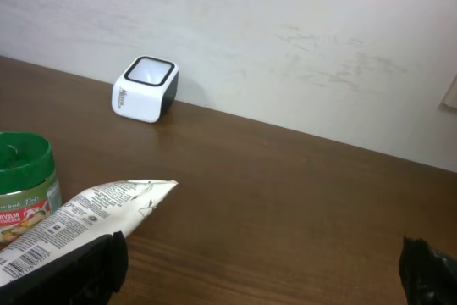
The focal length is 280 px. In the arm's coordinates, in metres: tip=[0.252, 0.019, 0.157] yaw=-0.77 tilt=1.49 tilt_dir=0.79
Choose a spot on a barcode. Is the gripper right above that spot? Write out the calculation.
Barcode: pixel (35, 254)
Spot straight below the gripper: below the picture
Error right in the picture: about -0.143 m
Error up in the picture: about 0.073 m
Picture right, in the arm's axes = (cos(yaw), sin(yaw)) = (cos(-0.77), sin(-0.77)) = (0.718, -0.696)
Picture up, in the arm's axes = (-sin(yaw), cos(yaw)) = (0.696, 0.718)
Move = error right * picture right + error up * picture up = -0.143 * (0.718, -0.696) + 0.073 * (0.696, 0.718) = (-0.052, 0.152) m
New position = tip + move = (0.252, 0.019) + (-0.052, 0.152) = (0.200, 0.171) m
Length of the move = sqrt((-0.052)^2 + 0.152^2) = 0.161 m
Lined up (within 0.02 m)? 0.161 >= 0.02, so no
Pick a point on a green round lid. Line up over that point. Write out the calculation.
Green round lid: pixel (20, 158)
Spot straight below the gripper: below the picture
Error right in the picture: about -0.192 m
Error up in the picture: about 0.134 m
Picture right, in the arm's axes = (cos(yaw), sin(yaw)) = (cos(-0.77), sin(-0.77)) = (0.718, -0.696)
Picture up, in the arm's axes = (-sin(yaw), cos(yaw)) = (0.696, 0.718)
Move = error right * picture right + error up * picture up = -0.192 * (0.718, -0.696) + 0.134 * (0.696, 0.718) = (-0.045, 0.230) m
New position = tip + move = (0.252, 0.019) + (-0.045, 0.230) = (0.207, 0.249) m
Length of the move = sqrt((-0.045)^2 + 0.230^2) = 0.234 m
Lined up before moving (within 0.02 m)? 0.234 >= 0.02, so no
